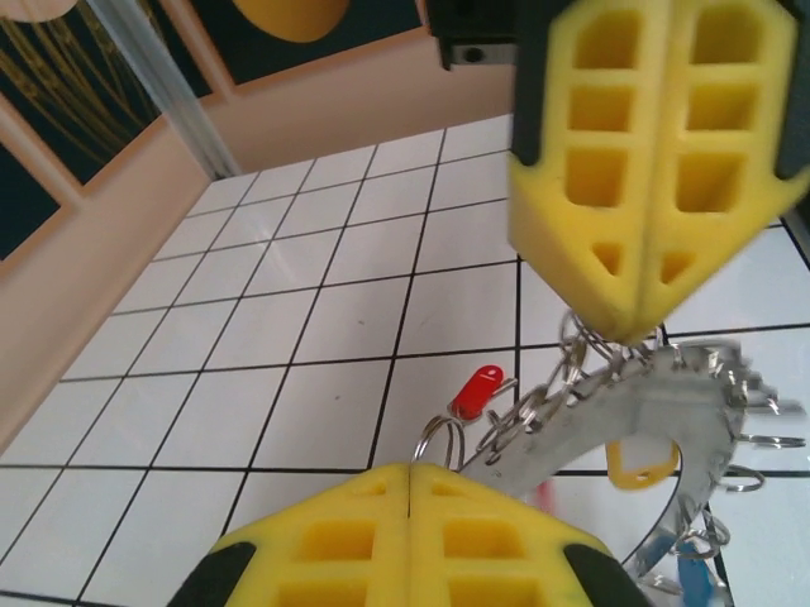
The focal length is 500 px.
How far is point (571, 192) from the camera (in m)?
0.10
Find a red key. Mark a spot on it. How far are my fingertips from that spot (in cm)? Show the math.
Where the fingertips would meet: at (410, 488), depth: about 9.4 cm
Red key: at (476, 392), depth: about 35.3 cm
Ahead = object depth - fingertip depth = 35.3 - 9.4 = 25.9 cm
Right of the fingertips: about 5.1 cm
Down from the fingertips: about 2.7 cm
Distance = sqrt(ahead^2 + right^2 + down^2) = sqrt(25.9^2 + 5.1^2 + 2.7^2) = 26.5 cm
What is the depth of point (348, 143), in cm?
80.4
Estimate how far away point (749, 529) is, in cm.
24.8
